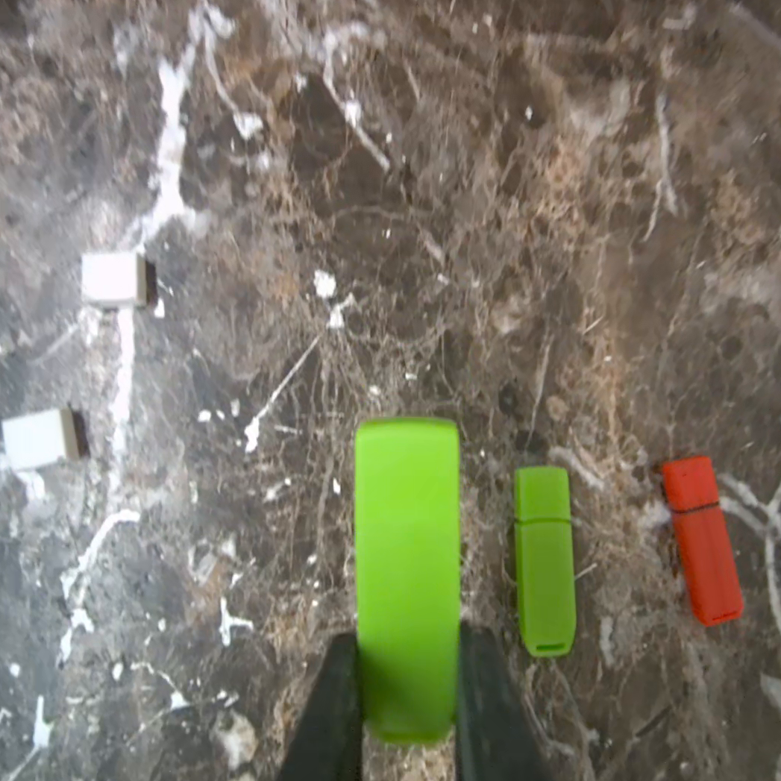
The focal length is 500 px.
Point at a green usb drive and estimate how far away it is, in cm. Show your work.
Location: (541, 484)
Opposite edges: (515, 563), (572, 560)
Span in pixels = sqrt((572 - 515)^2 + (563 - 560)^2) = 57 px
Actual span ≈ 2.0 cm
Depth = focal length * actual span / span in pixels = 500 * 2.0 / 57 = 17.5 cm
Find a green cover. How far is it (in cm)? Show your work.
Location: (406, 450)
Opposite edges: (407, 419), (407, 743)
Span in pixels = 743 - 419 = 324 px
Actual span ≈ 5.6 cm
Depth = focal length * actual span / span in pixels = 500 * 5.6 / 324 = 8.6 cm
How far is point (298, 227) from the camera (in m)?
0.186
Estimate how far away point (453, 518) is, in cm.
8.9
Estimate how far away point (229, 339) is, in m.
0.178
